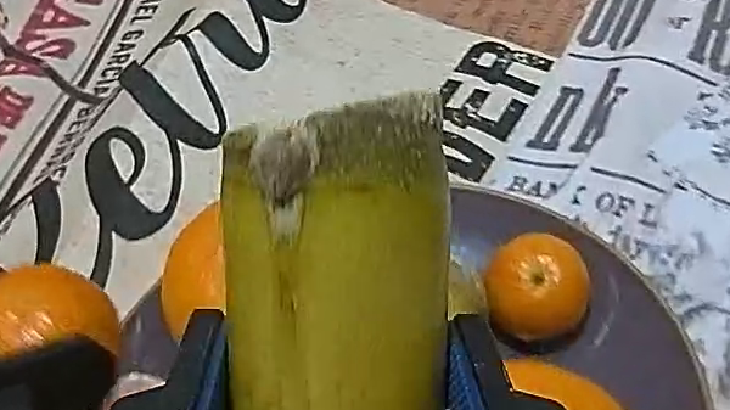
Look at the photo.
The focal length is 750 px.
Comparing the long yellow fruit at x=336, y=201 with the dark plate at x=633, y=349, the object at greater depth is the dark plate.
The tiny orange at x=538, y=279 sits 22 cm from the camera.
To fit around the tiny orange at x=538, y=279, the fingers should spread 3 cm.
